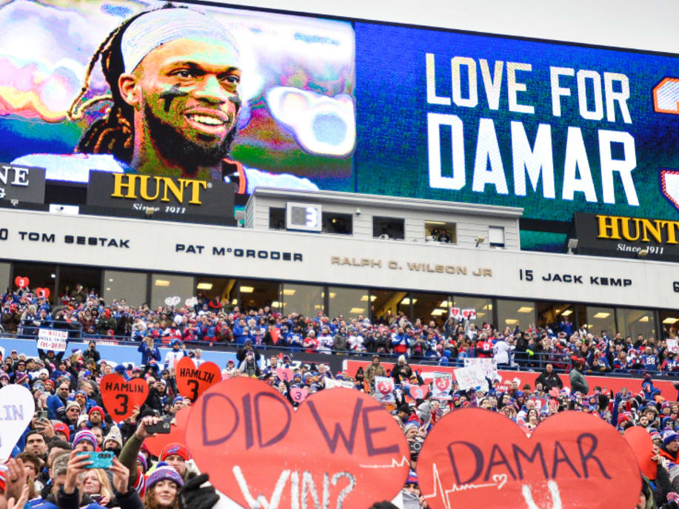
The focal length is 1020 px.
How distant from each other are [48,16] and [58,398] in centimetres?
3051

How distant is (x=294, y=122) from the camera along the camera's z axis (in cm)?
4191

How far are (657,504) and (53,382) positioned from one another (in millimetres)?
10895

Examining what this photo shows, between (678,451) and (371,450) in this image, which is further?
(678,451)

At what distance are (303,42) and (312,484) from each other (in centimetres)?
4031

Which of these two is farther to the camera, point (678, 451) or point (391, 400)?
point (391, 400)

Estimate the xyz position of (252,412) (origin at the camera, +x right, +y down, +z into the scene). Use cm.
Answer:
(-37, 67, 428)

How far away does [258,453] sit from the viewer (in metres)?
4.19

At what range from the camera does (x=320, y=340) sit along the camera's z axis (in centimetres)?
2975

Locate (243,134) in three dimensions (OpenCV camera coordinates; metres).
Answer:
(-3.86, -4.86, 41.11)

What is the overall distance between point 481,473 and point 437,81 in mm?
40573

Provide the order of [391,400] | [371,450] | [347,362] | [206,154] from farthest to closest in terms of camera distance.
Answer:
[206,154]
[347,362]
[391,400]
[371,450]

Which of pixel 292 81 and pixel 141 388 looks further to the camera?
pixel 292 81

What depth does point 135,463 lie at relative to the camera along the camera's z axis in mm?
6079

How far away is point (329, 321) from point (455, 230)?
34.0ft

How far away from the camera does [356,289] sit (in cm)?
3812

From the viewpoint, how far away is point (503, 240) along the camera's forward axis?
136ft

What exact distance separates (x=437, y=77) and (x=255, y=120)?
8.34m

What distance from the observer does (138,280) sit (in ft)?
118

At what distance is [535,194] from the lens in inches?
1697

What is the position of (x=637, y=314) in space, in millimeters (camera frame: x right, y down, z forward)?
(11942, 2390, 40877)

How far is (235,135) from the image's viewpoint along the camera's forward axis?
4097cm

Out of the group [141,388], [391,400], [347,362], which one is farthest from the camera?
[347,362]
